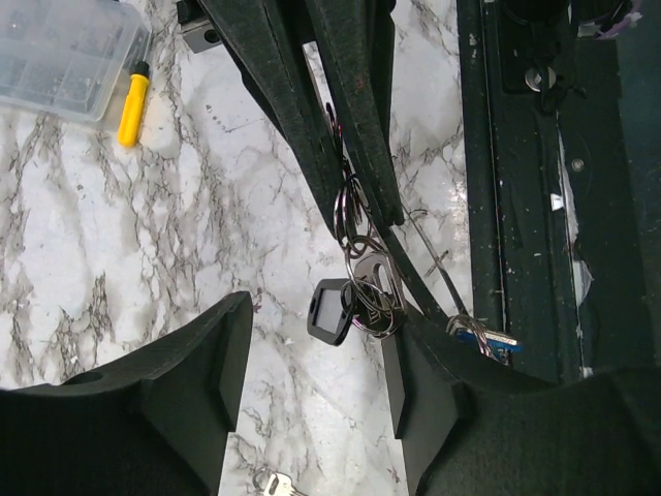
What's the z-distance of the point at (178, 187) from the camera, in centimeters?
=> Around 43.3cm.
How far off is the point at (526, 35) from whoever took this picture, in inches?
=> Around 16.6in.
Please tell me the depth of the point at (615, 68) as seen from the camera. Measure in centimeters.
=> Around 40.9cm.
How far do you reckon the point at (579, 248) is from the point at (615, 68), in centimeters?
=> Around 19.4cm.
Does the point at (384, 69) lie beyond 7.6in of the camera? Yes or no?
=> No.
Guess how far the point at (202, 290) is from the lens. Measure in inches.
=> Around 16.1in.
